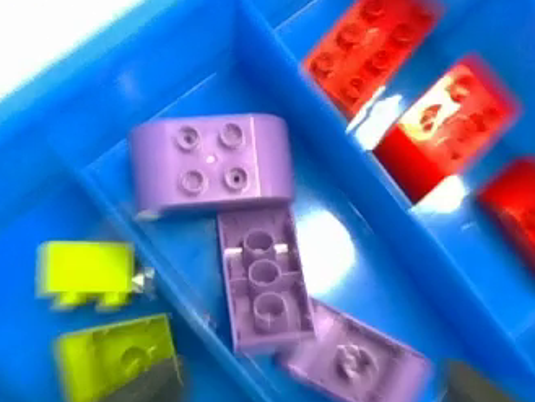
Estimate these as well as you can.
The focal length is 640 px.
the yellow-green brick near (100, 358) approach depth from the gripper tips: 0.060 meters
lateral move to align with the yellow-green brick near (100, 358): left by 0.087 meters
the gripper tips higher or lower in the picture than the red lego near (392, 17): lower
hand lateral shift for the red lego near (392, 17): right by 0.031 meters
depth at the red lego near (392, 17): 0.273 meters
